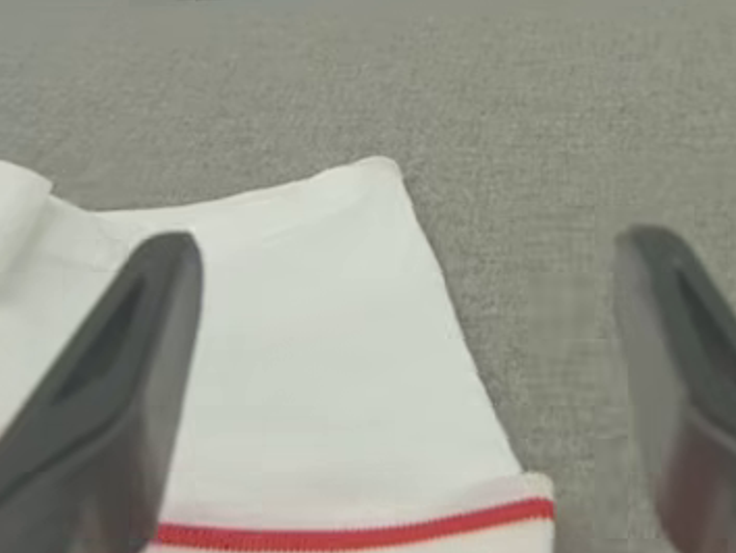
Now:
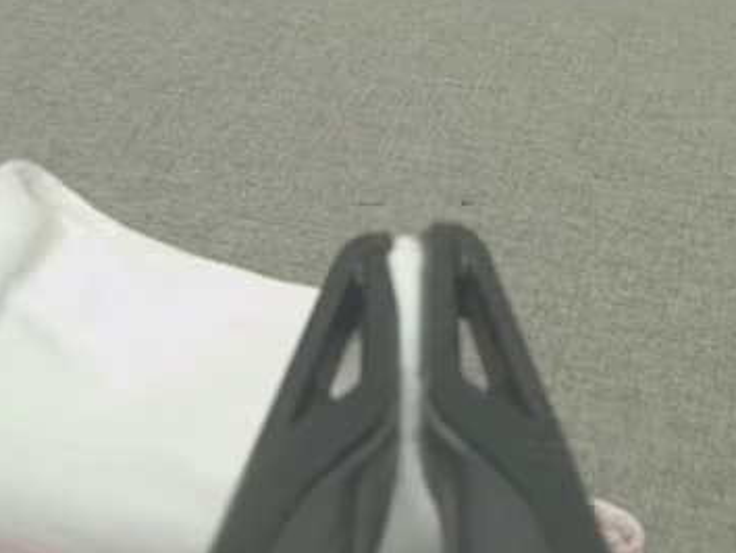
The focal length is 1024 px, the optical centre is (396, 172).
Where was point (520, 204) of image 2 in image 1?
[416, 144]
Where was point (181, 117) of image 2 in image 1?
[89, 130]
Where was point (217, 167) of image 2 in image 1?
[127, 161]
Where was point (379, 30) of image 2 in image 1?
[269, 41]
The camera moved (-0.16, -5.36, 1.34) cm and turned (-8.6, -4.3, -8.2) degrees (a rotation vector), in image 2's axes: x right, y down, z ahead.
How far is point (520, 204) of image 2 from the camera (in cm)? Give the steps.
In image 1: (416, 144)
Lens distortion: small
With the camera's turn undone = (416, 144) rotated by (8.6, 4.3, 8.2) degrees = (509, -3)
Disparity in y = -3 - 204 = -207 px
Pixels from centre = -3 - 172 = -175 px
Depth = (focal length * move down - pixels from centre * move ahead) / disparity = (1024 * (-5.36) - (-175) * 1.34) / (-207) = (-5488.64 - (-234.5)) / (-207) = -5254.14 / (-207) = 25.4 cm
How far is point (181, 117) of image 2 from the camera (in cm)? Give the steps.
In image 1: (89, 130)
Lens distortion: small
With the camera's turn undone = (89, 130) rotated by (8.6, 4.3, 8.2) degrees = (186, -62)
Disparity in y = -62 - 117 = -179 px
Pixels from centre = -62 - 172 = -234 px
Depth = (focal length * move down - pixels from centre * move ahead) / disparity = (1024 * (-5.36) - (-234) * 1.34) / (-179) = (-5488.64 - (-313.56)) / (-179) = -5175.08 / (-179) = 28.9 cm
